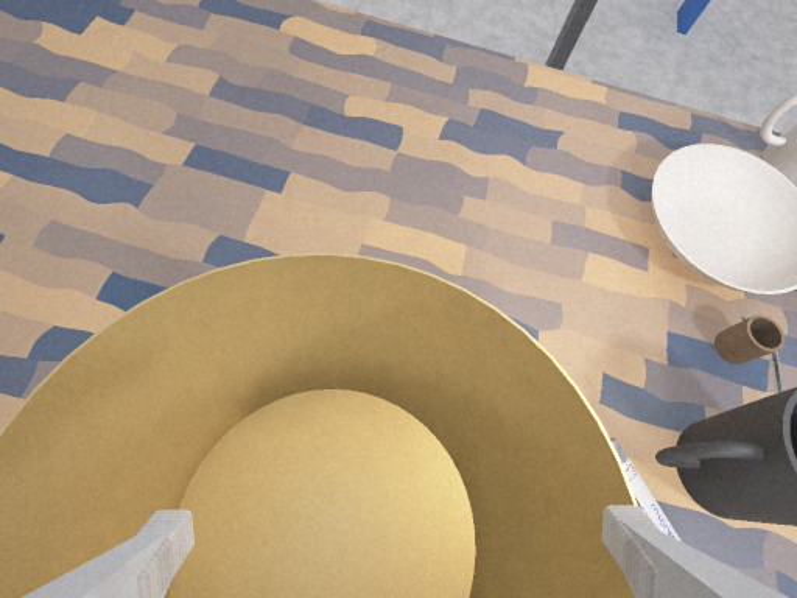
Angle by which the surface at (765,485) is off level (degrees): 87
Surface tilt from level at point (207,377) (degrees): 87
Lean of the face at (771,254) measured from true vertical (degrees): 55
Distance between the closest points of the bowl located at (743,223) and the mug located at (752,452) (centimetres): 10.8
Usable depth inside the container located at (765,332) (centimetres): 3.5
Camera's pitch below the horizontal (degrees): 65
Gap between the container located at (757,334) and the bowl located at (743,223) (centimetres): 2.1
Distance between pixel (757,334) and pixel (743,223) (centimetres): 13.7
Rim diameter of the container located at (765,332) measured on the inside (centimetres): 2.8
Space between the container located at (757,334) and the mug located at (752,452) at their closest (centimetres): 5.6
